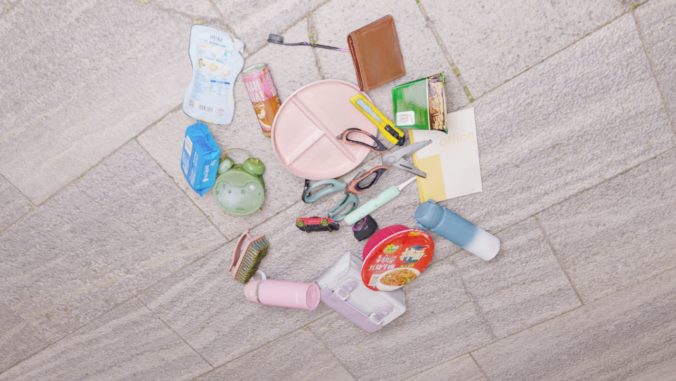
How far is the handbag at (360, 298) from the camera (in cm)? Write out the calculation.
Edge pixels: (327, 269), (393, 319)
Actual size parallel to the image plane ≈ 21.0 cm
Apparent size = √((393 − 327)² + (319 − 269)²) = 83 px
Focal length ≈ 480 px
Depth = focal length × actual size / apparent size = 480 × 21.0 / 83 = 121.4 cm
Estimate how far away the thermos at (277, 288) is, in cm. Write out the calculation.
Edge pixels: (246, 283), (319, 301)
Actual size parallel to the image plane ≈ 18.9 cm
Apparent size = √((319 − 246)² + (301 − 283)²) = 75 px
Depth = focal length × actual size / apparent size = 480 × 18.9 / 75 = 121.0 cm
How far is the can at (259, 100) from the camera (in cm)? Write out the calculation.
Edge pixels: (244, 69), (270, 136)
Actual size parallel to the image plane ≈ 15.0 cm
Apparent size = √((270 − 244)² + (136 − 69)²) = 72 px
Depth = focal length × actual size / apparent size = 480 × 15.0 / 72 = 100.0 cm
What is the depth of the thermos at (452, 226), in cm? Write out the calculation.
Edge pixels: (417, 208), (496, 254)
Actual size parallel to the image plane ≈ 21.4 cm
Apparent size = √((496 − 417)² + (254 − 208)²) = 91 px
Depth = focal length × actual size / apparent size = 480 × 21.4 / 91 = 112.9 cm
